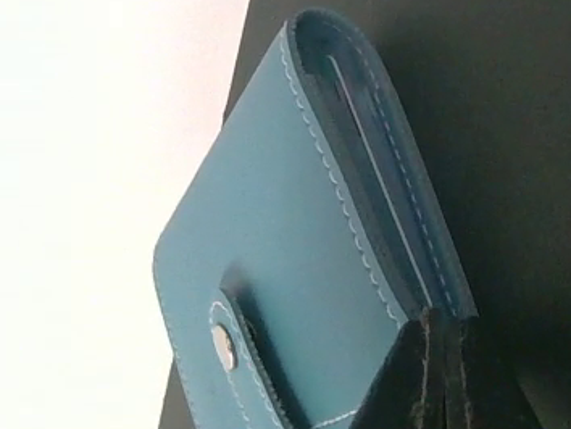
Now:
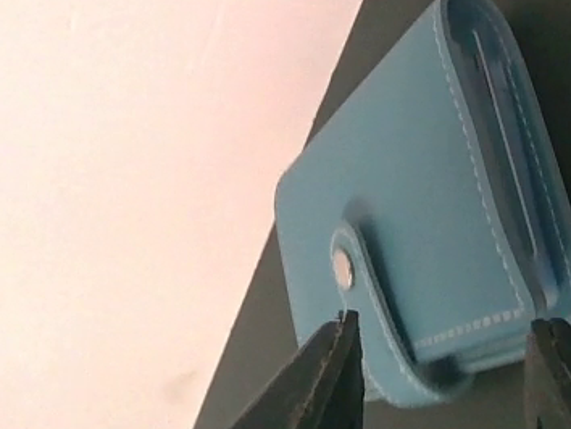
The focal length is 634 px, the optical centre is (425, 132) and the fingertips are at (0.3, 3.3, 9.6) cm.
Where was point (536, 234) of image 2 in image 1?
[425, 280]
